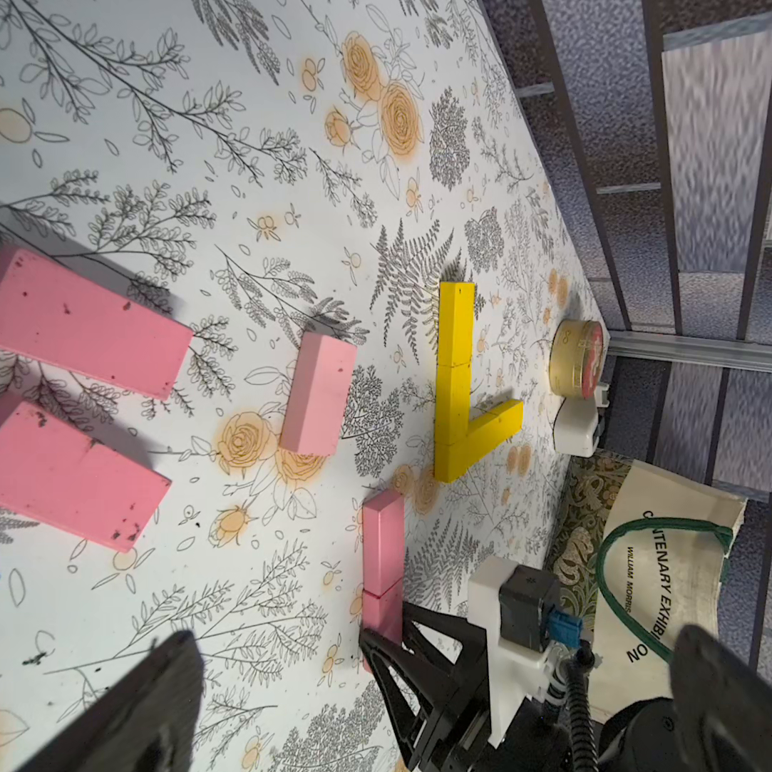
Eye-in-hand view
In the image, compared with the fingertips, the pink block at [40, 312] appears higher.
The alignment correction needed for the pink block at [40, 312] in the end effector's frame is 12 centimeters left and 4 centimeters up.
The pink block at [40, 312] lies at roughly 15 centimeters from the camera.
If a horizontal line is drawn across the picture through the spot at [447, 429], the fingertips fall below it.
